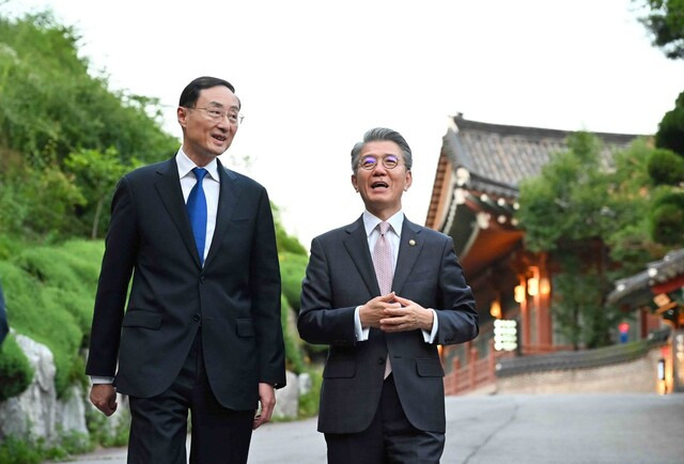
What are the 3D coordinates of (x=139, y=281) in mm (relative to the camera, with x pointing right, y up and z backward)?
(-757, -186, -4855)

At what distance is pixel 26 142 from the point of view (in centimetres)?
1628

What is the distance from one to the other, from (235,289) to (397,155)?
2.72 feet

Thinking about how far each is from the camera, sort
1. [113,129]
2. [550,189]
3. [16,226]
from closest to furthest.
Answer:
[16,226] → [113,129] → [550,189]

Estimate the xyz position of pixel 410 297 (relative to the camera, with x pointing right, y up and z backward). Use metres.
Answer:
(0.27, -0.26, -5.05)

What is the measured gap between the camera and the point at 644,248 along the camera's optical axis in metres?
26.8

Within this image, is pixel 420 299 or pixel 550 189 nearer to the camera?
pixel 420 299

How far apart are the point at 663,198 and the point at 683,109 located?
173cm

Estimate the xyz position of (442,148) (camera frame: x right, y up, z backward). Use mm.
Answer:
(2711, 2252, -34875)

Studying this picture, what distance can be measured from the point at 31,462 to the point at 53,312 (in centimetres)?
180

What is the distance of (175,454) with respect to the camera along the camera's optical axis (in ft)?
15.2

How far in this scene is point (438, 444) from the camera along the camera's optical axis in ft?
16.3

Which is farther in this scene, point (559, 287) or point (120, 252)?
point (559, 287)

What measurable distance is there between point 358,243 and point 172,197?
77 centimetres

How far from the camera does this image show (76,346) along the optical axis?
38.4 feet

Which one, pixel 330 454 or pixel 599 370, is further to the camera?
pixel 599 370

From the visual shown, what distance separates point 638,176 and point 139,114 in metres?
9.47

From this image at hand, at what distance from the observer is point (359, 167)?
514cm

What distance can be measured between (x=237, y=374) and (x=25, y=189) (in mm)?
11479

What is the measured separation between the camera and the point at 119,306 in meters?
4.89

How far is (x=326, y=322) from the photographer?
4965 millimetres

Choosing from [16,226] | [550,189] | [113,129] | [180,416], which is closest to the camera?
[180,416]

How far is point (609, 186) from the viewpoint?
92.3 ft
